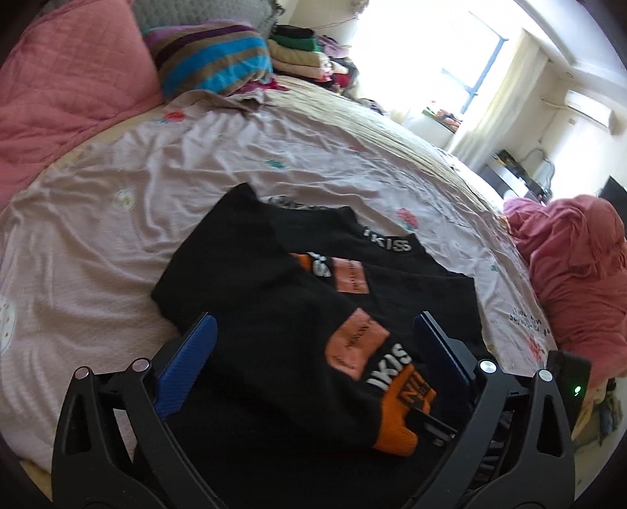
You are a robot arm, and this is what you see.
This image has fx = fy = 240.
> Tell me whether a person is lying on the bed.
No, nobody is lying on the bed.
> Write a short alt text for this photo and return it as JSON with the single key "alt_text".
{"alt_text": "A black garment with orange patches and white lettering lies on a bed between two black gripper fingers in a bright bedroom."}
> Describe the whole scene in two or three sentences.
A black garment with orange patches and white lettering lies on a bed covered with a pale, patterned sheet, with two dark gripper fingers reaching in from the bottom of the view. Pink bedding sits on both sides, and a striped pillow and a stack of folded fabrics are further back. Bright light comes through a curtained window, and a white air conditioner is mounted on the wall at the right.
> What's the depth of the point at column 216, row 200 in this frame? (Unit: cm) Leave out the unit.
29.8
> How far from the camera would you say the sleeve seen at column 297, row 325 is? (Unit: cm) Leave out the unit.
19.0
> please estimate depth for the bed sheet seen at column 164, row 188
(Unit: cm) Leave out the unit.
27.4
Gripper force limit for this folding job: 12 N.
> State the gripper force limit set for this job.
The gripper force limit is 12 N.
